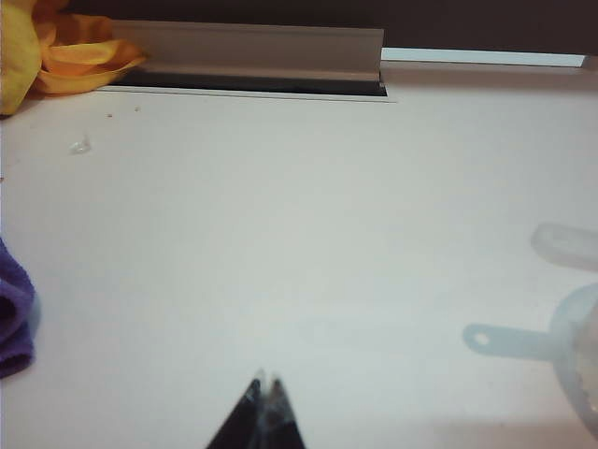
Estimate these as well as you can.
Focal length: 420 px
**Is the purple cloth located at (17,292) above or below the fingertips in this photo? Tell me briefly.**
The purple cloth located at (17,292) appears above the fingertips in the photo.

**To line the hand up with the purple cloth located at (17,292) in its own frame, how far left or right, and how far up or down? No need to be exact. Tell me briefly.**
Go 15 centimetres left and 6 centimetres down.

